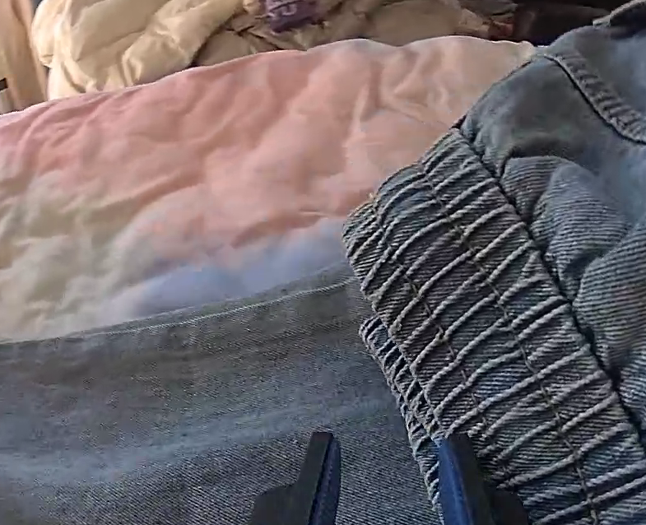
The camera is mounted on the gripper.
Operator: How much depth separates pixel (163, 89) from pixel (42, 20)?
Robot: 17.1 inches.
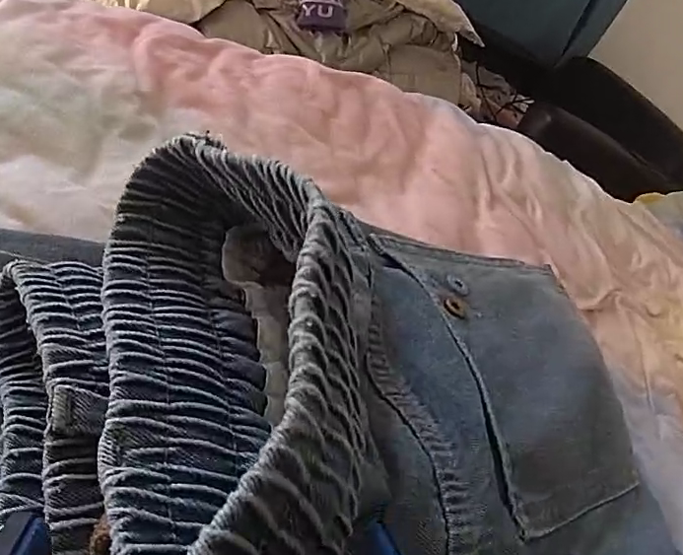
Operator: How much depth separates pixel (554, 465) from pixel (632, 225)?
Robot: 19.4 inches.
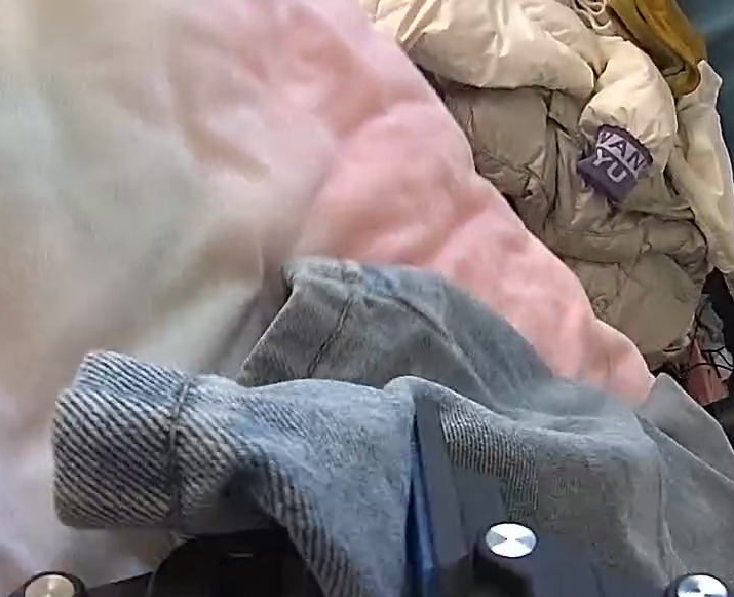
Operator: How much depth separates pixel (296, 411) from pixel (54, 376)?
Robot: 1.2 inches.
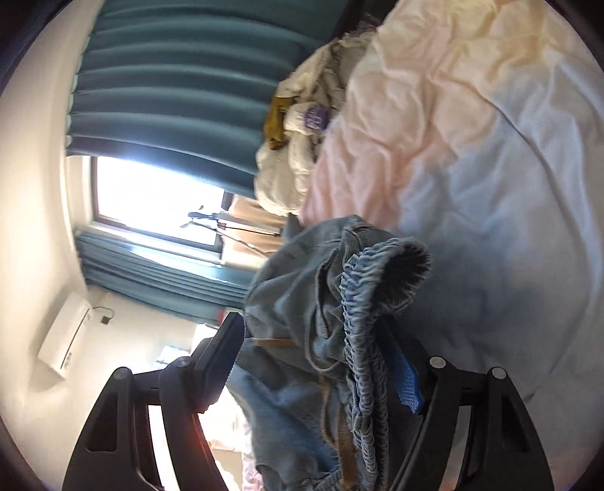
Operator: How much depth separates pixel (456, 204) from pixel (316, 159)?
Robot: 27.6 inches.
